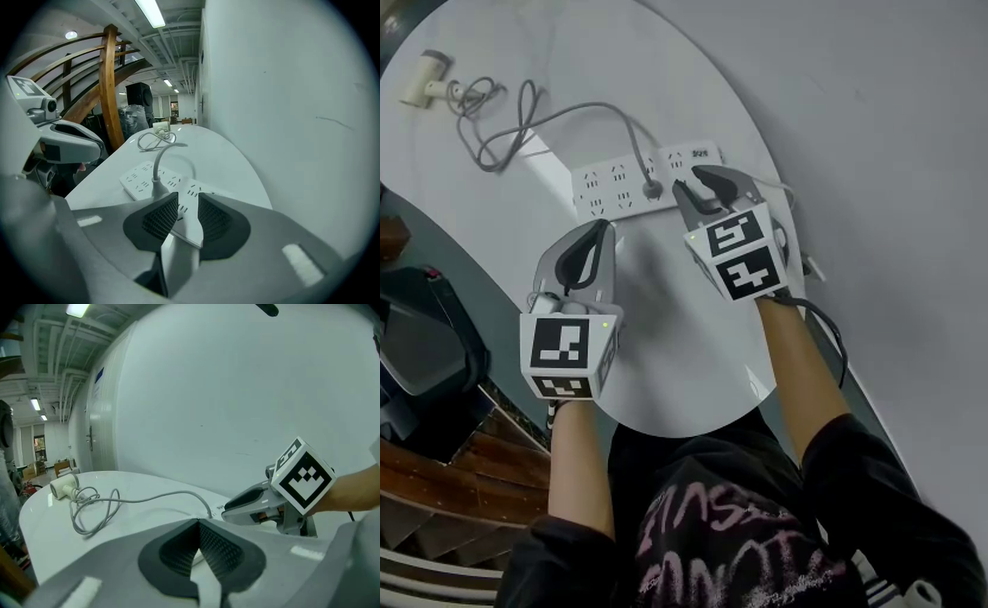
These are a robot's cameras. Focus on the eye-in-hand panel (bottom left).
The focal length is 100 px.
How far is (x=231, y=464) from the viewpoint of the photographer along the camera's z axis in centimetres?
35.5

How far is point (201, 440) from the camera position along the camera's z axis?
39.9 cm

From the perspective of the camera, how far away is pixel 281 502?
10.6cm

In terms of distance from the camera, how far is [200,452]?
406 mm

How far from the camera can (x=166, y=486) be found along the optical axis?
0.412 metres

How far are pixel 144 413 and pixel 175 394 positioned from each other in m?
0.207

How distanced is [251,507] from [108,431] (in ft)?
3.509

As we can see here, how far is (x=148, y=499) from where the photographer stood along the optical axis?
1.031 feet

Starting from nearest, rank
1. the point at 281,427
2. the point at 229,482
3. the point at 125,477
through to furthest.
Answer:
the point at 281,427 < the point at 229,482 < the point at 125,477

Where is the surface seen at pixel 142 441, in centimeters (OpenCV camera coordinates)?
(-26.8, -8.0, 56.7)

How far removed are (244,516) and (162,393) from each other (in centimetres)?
55.4

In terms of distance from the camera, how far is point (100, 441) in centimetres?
91.4

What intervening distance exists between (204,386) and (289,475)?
405 mm

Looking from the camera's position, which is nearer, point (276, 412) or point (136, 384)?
point (276, 412)

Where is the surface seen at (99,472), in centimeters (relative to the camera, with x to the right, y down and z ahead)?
(-54.7, 8.8, 52.2)

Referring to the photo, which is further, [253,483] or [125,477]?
[125,477]

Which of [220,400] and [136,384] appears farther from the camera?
[136,384]

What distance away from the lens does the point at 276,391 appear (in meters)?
0.253

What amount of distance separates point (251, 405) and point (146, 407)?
491 mm

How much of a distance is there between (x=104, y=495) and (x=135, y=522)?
19.8 centimetres

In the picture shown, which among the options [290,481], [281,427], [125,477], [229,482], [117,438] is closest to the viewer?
[290,481]

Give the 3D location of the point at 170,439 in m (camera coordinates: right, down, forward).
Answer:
(-0.091, -0.072, 0.471)

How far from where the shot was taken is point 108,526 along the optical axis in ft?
0.603
